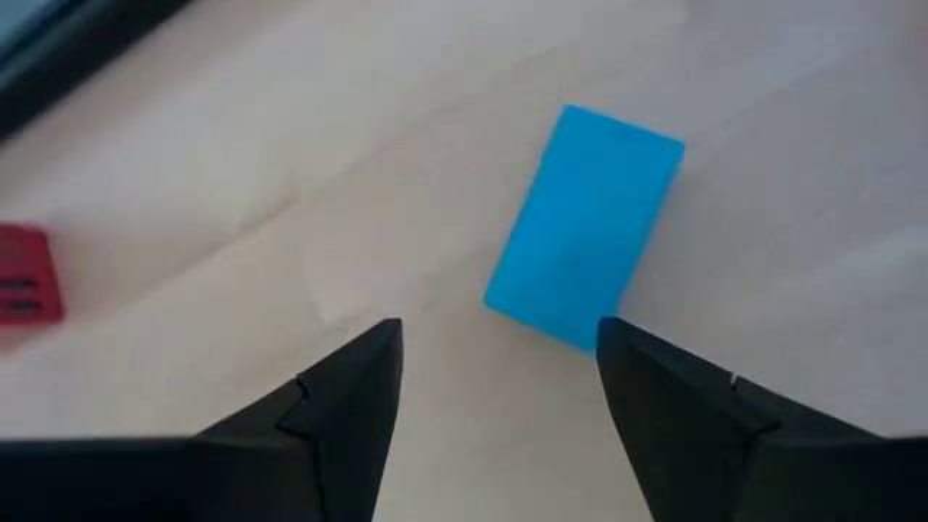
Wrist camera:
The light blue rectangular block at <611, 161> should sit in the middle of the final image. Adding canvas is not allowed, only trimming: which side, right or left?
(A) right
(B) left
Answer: (B) left
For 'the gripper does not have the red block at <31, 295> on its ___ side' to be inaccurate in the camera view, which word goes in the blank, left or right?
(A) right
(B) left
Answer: (B) left
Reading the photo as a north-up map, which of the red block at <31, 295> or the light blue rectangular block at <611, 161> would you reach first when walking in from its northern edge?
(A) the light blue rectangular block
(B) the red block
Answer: (A) the light blue rectangular block
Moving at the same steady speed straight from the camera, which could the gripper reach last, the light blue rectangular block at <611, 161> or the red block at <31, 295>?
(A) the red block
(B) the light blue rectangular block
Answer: (A) the red block
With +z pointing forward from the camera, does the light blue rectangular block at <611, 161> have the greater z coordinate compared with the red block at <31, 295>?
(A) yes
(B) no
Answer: (B) no
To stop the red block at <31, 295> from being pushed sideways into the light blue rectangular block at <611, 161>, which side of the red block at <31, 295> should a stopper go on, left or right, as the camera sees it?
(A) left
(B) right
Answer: (B) right
